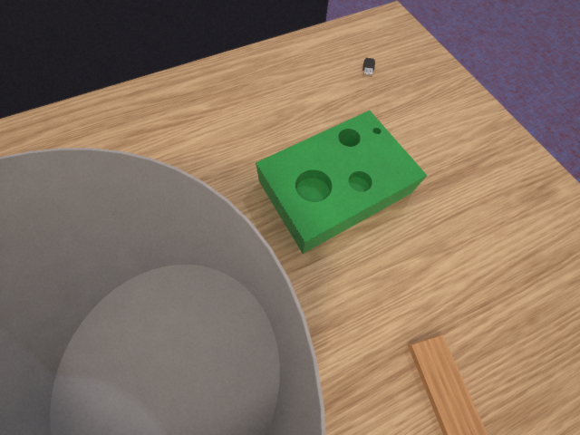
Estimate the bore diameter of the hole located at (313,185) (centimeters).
3.8cm
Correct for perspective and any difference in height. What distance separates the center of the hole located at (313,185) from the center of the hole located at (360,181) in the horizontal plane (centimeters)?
4.8cm
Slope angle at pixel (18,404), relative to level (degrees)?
83 deg
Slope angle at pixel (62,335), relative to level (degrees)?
82 deg
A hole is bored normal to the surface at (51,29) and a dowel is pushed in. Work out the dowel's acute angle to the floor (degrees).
0 deg
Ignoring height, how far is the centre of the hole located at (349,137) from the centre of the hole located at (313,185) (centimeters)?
7.3cm
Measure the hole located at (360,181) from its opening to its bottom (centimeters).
1.2cm
